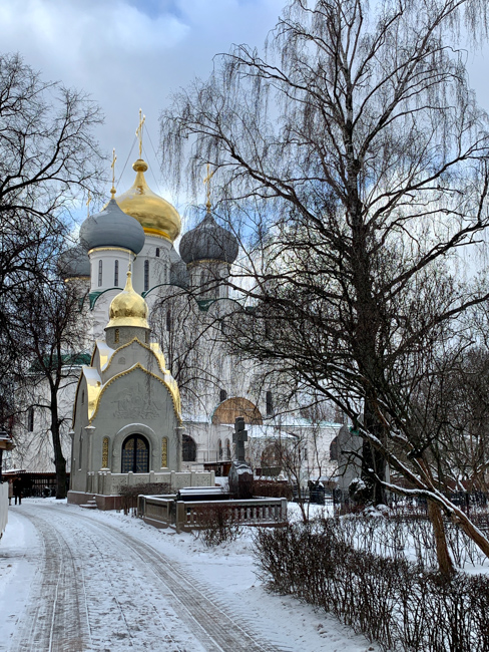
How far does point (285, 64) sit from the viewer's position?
970 centimetres

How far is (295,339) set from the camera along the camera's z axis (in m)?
6.12

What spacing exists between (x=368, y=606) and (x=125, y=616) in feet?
9.19

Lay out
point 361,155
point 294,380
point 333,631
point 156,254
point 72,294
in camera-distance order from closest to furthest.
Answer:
point 333,631, point 294,380, point 361,155, point 72,294, point 156,254

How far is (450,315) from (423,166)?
265 centimetres

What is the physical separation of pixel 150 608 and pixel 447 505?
3.69 metres

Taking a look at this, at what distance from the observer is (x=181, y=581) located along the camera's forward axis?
29.6 ft

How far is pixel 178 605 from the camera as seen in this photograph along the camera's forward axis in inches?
295

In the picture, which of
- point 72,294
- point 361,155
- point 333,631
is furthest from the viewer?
point 72,294

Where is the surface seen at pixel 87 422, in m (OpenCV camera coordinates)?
(-6.57, 4.05, 26.77)

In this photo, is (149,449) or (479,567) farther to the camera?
(149,449)

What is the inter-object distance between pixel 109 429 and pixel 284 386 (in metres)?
19.5

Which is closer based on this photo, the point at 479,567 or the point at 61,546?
the point at 479,567

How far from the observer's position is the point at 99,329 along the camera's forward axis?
42938 millimetres

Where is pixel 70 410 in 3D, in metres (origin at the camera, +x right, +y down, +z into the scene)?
(-11.56, 5.63, 42.47)

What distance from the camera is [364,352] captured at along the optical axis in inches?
212

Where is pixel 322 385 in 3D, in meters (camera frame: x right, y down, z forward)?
(0.87, 0.67, 7.14)

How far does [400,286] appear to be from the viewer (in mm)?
6297

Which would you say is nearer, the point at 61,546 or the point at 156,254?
the point at 61,546

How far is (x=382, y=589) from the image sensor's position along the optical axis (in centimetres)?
559

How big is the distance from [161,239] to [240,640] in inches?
1586

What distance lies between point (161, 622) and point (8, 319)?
5.02 meters

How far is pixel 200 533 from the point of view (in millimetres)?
13367
